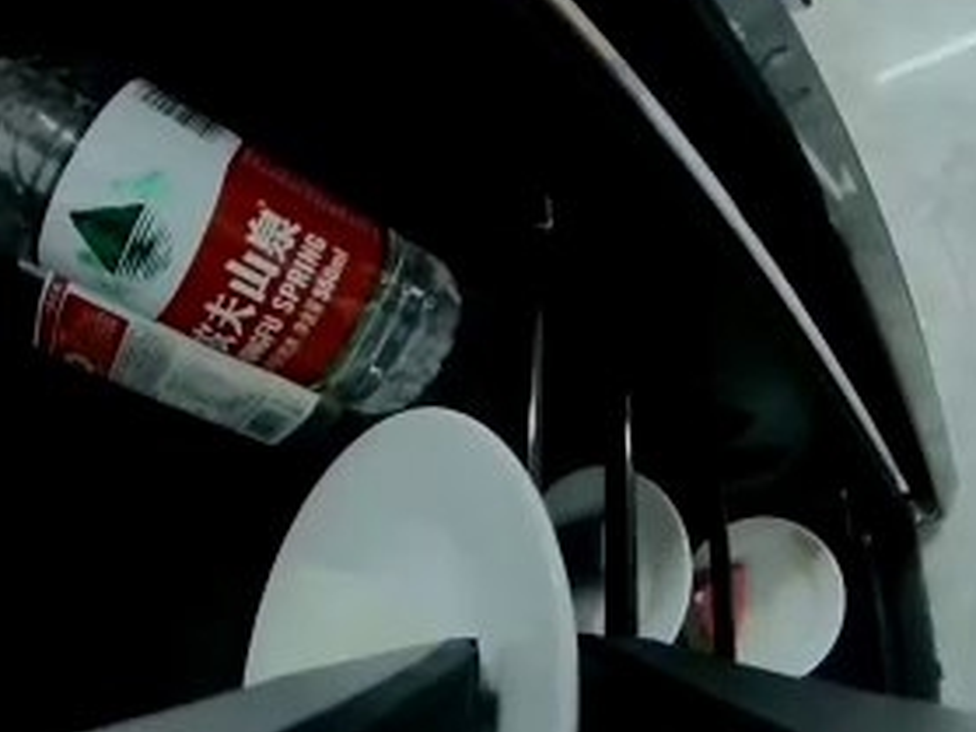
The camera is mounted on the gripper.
Measured side to side, is the red label at pixel 278,281 larger than 3 cm? Answer yes or no. yes
If you stretched a string from the red label at pixel 278,281 straight to the white plate at pixel 659,537, how long would it be? Tell me briefly. About 28.6 cm apart.
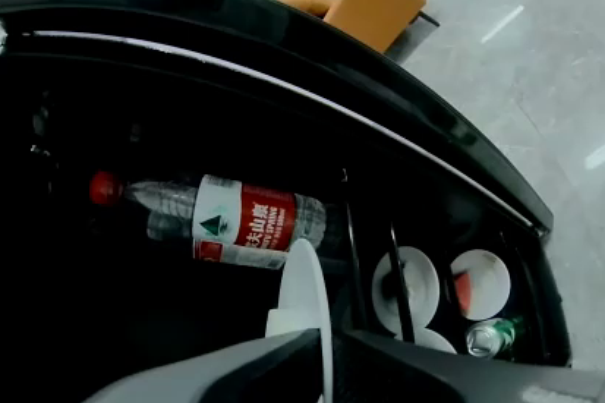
If you stretched a string from the red label at pixel 268,213 straight to the can at pixel 490,337, how long would it be? Tell me briefly. About 38.8 cm apart.
